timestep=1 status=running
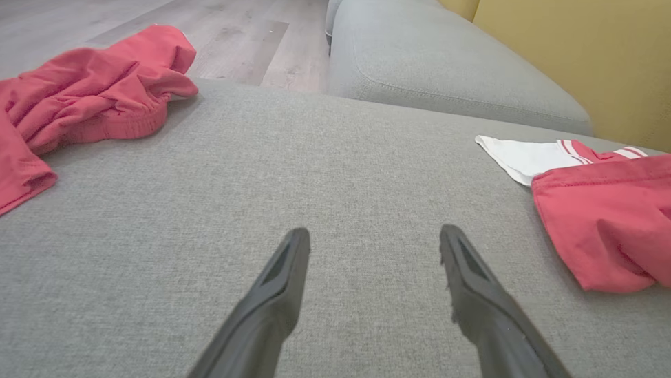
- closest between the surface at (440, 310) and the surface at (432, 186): surface at (440, 310)
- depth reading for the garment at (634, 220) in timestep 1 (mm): 198
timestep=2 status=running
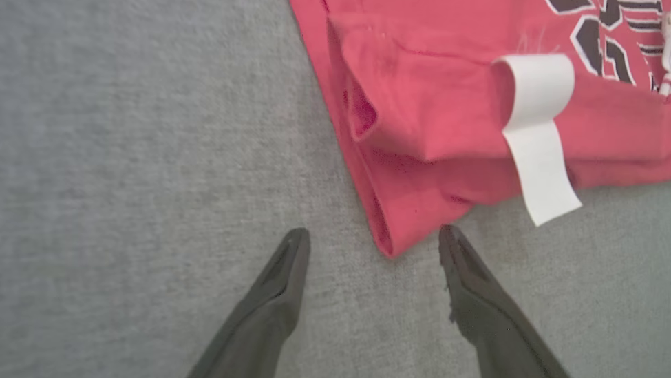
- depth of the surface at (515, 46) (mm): 149
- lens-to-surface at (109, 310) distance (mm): 86
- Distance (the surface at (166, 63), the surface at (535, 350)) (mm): 117
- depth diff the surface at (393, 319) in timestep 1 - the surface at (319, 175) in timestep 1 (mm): -93
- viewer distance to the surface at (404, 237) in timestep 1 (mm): 229
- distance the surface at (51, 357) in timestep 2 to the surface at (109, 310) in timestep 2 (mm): 15
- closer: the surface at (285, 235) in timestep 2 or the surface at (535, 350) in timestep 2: surface at (535, 350) in timestep 2
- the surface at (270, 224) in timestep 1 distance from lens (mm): 227
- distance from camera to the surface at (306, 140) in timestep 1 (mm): 318
